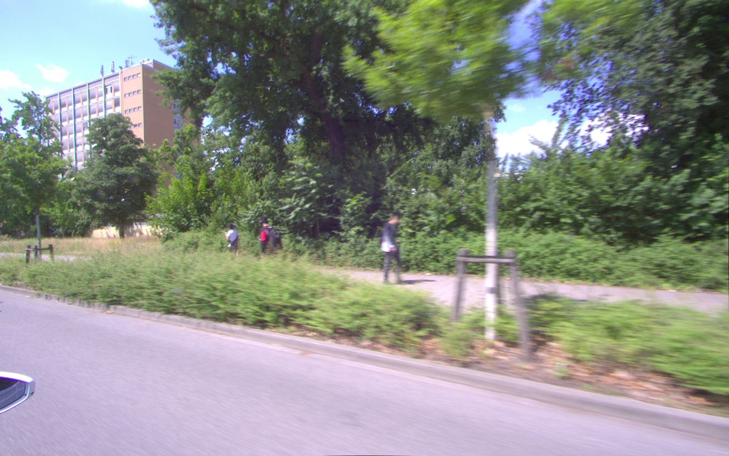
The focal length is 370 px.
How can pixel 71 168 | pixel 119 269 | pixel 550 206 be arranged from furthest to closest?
pixel 71 168 > pixel 550 206 > pixel 119 269

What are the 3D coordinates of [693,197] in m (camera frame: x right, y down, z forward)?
(7.83, -0.86, 8.89)

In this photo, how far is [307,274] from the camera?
6395mm

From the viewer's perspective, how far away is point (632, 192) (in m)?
9.15

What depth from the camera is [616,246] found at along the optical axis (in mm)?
10274

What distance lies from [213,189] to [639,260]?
25091 mm

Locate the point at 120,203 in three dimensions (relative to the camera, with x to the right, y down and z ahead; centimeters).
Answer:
(-2013, -245, 3072)

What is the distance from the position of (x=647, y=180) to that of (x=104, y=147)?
37.3 meters

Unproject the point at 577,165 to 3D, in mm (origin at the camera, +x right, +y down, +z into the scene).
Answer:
(5684, -1799, 9985)

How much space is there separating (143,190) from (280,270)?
1446 inches

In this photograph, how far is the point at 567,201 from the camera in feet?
32.7

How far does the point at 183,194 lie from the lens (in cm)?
2277

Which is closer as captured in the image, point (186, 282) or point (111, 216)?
point (186, 282)

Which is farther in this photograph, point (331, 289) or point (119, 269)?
point (119, 269)

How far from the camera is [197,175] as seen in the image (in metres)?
25.3

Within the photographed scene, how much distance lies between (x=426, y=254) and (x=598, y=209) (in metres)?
4.51

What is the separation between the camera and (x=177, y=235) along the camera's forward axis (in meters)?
22.2

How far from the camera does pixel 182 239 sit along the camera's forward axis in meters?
18.2

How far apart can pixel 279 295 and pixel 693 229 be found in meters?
9.74

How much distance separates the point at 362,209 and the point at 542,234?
5372 millimetres

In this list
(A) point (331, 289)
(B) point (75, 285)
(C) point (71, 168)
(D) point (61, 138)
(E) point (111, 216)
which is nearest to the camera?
(A) point (331, 289)

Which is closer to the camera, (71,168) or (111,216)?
(71,168)

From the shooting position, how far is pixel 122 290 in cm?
736
